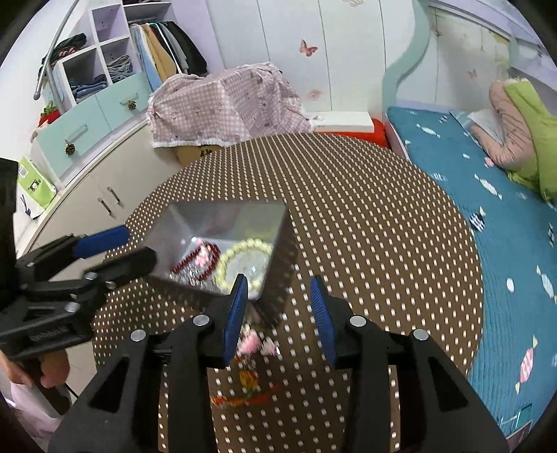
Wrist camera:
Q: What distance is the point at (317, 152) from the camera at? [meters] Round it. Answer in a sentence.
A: The z-distance from the camera to the point at (317, 152) is 0.37 meters.
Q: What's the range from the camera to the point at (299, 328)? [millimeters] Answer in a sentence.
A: From the lens, the point at (299, 328) is about 177 millimeters away.
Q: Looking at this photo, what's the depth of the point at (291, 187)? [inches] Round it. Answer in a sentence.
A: Seen from the camera, the point at (291, 187) lies at a depth of 12 inches.
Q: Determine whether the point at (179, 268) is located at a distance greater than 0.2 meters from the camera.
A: Yes.
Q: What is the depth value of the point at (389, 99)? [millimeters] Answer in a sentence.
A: The camera is separated from the point at (389, 99) by 1149 millimeters.
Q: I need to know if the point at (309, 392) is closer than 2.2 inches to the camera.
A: No.
